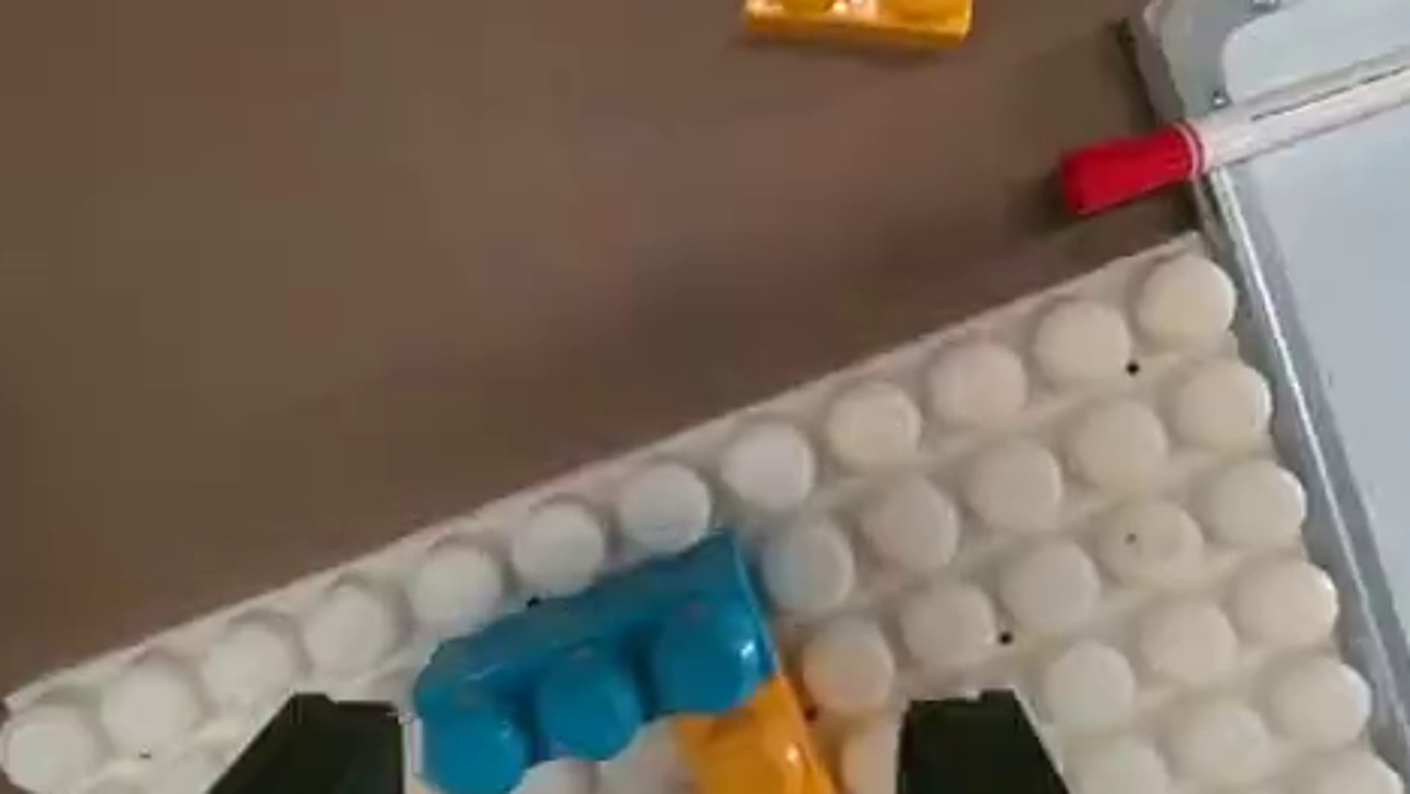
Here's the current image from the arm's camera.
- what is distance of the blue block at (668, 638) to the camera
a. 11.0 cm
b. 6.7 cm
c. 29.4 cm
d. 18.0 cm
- c
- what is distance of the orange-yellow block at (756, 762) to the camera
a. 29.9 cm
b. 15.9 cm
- a
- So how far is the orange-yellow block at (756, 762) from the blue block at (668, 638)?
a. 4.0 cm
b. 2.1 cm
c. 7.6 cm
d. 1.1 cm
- a
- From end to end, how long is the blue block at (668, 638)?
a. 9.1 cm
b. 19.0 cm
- a
